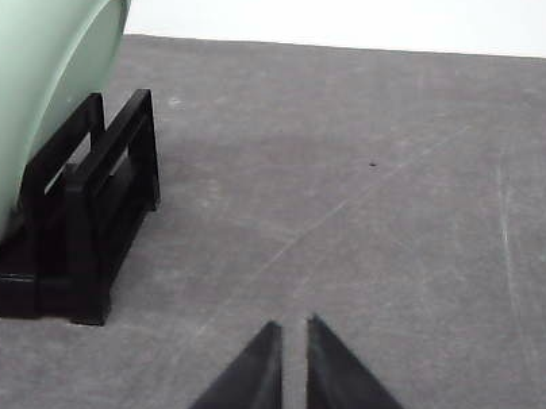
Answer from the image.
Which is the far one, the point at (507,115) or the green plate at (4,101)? The point at (507,115).
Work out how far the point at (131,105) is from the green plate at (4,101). 4.7 inches.
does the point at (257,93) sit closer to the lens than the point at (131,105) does No.
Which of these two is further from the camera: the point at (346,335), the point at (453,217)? The point at (453,217).
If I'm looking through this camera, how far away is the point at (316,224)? 15.2 inches.
